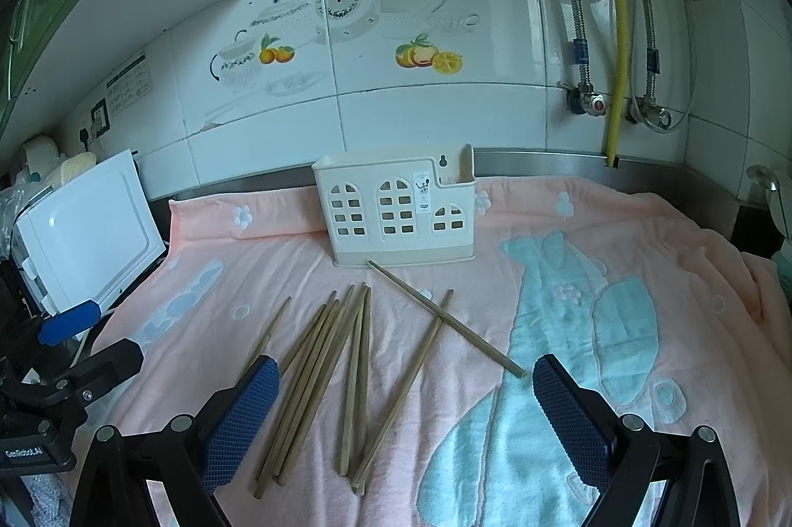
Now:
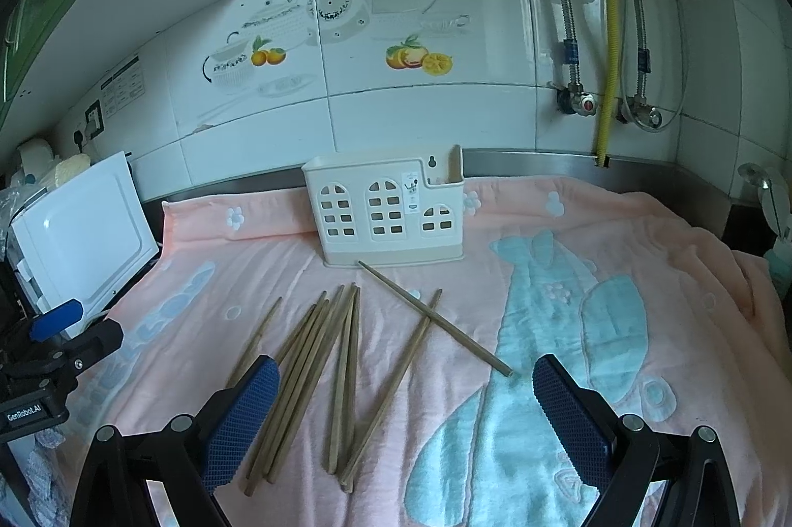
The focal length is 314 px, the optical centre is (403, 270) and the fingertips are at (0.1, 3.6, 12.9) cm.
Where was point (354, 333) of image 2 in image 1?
[365, 334]
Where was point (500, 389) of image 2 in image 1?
[513, 390]
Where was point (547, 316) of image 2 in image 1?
[558, 316]
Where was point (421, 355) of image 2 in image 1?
[433, 356]
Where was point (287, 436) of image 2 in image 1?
[297, 438]
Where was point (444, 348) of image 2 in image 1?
[456, 349]
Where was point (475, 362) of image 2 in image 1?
[488, 363]
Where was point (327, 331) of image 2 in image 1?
[338, 331]
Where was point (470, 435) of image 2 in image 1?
[483, 437]
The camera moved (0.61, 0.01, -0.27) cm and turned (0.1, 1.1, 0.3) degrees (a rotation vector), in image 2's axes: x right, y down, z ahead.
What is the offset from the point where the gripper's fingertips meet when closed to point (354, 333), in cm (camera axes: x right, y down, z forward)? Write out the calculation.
Match in image 1: (365, 334)
Lens distortion: small
Corrected for the turn = (365, 334) rotated by (-0.1, -1.1, -0.3) degrees = (359, 335)
Parallax in x = 359 − 354 = 5 px, too small to triangulate
Depth by eye ≈ 30.9 cm
Right of the camera ≈ -4.9 cm
Down from the camera ≈ 6.4 cm
Offset = (right, down, depth) − fingertips = (-4.9, 6.4, 30.9) − (0.1, 3.6, 12.9) = (-5.0, 2.8, 18.0) cm
Between the fingers? no
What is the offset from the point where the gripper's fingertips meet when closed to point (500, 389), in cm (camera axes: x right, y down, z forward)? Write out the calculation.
Match in image 1: (513, 390)
Lens distortion: too large to triangulate
Depth by eye ≈ 24.2 cm
Right of the camera ≈ 8.2 cm
Down from the camera ≈ 10.1 cm
Offset = (right, down, depth) − fingertips = (8.2, 10.1, 24.2) − (0.1, 3.6, 12.9) = (8.1, 6.5, 11.3) cm
Between the fingers? no
